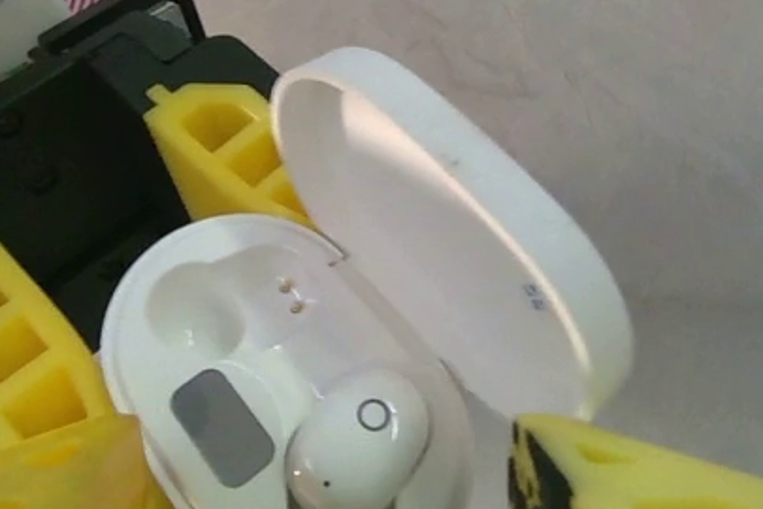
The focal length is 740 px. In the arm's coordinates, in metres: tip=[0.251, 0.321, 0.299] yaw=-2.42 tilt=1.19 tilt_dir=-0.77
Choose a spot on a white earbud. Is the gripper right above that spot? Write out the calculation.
White earbud: pixel (355, 453)
Spot straight below the gripper: (327, 453)
Gap right in the image ≈ 0.004 m
Gap up in the image ≈ 0.000 m
Image right, in the arm's axes = (cos(yaw), sin(yaw)) = (cos(-2.42), sin(-2.42)) = (-0.751, -0.661)
Image up, in the arm's axes = (-sin(yaw), cos(yaw)) = (0.661, -0.751)
Move = gap right × image right + gap up × image up = 0.004 × (-0.751, -0.661) + 0.000 × (0.661, -0.751) = (-0.003, -0.003) m
New position = tip + move = (0.251, 0.321) + (-0.003, -0.003) = (0.248, 0.318) m
Distance to move = √((-0.003)² + (-0.003)²) = 0.004 m
Lined up (within 0.02 m)? 0.004 < 0.02, so yes
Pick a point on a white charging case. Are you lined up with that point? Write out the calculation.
White charging case: pixel (447, 266)
Spot straight below the gripper: (327, 453)
Gap right in the image ≈ 0.018 m
Gap up in the image ≈ 0.024 m
Image right, in the arm's axes = (cos(yaw), sin(yaw)) = (cos(-2.42), sin(-2.42)) = (-0.751, -0.661)
Image up, in the arm's axes = (-sin(yaw), cos(yaw)) = (0.661, -0.751)
Move = gap right × image right + gap up × image up = 0.018 × (-0.751, -0.661) + 0.024 × (0.661, -0.751) = (0.002, -0.030) m
New position = tip + move = (0.251, 0.321) + (0.002, -0.030) = (0.253, 0.291) m
Distance to move = √(0.002² + (-0.030)²) = 0.030 m
Lined up (within 0.02 m)? 0.030 ≥ 0.02, so no
